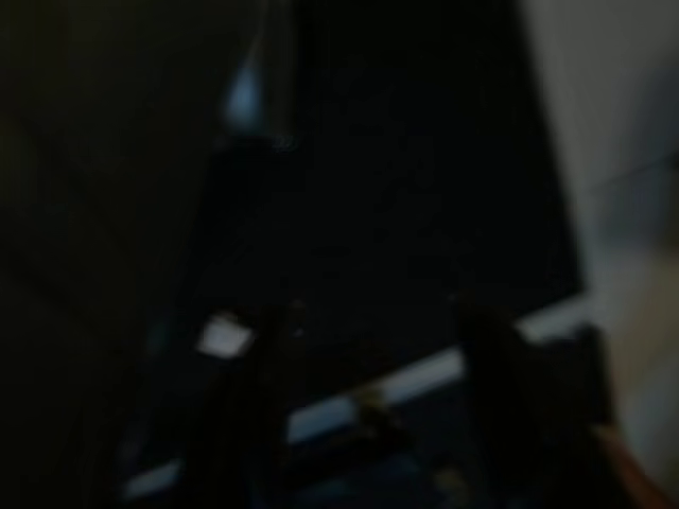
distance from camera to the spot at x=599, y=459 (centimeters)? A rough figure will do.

8

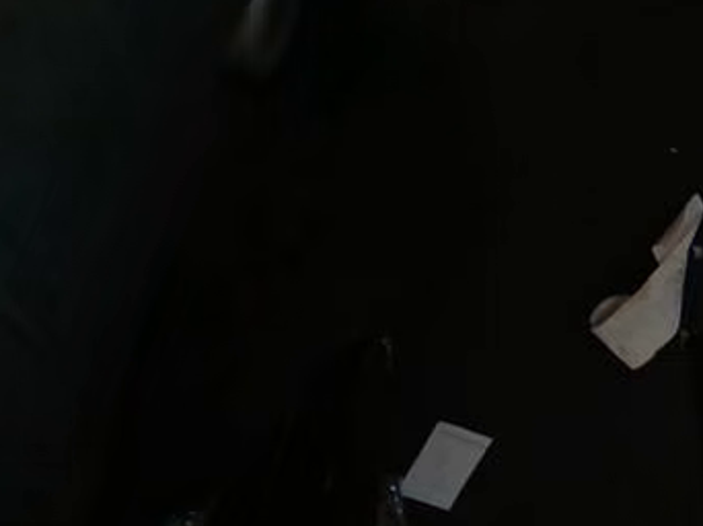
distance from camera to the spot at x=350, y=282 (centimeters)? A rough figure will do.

42

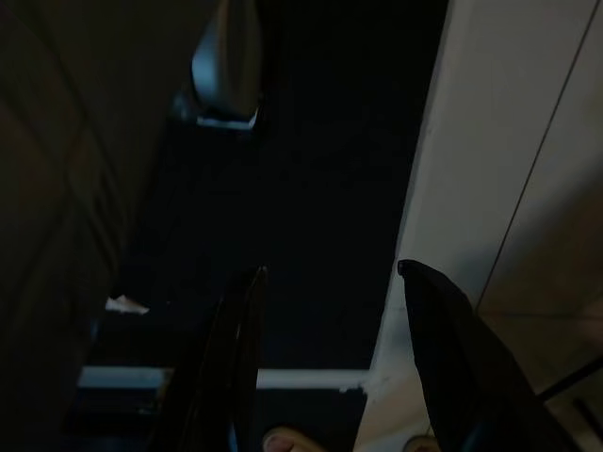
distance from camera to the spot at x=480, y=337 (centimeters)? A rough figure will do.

7

